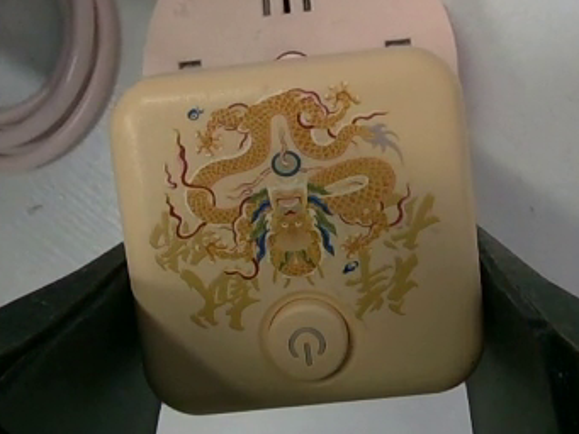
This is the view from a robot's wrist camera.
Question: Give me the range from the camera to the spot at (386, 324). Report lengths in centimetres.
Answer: ~10.5 centimetres

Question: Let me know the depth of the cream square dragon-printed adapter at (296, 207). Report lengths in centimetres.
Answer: ~10.3 centimetres

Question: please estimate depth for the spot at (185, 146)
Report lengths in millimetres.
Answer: ~103 millimetres

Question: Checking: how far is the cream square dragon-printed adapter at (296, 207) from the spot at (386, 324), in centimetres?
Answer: ~2.3 centimetres

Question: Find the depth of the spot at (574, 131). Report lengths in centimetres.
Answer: ~21.1 centimetres

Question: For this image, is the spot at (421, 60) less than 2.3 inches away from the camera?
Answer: no

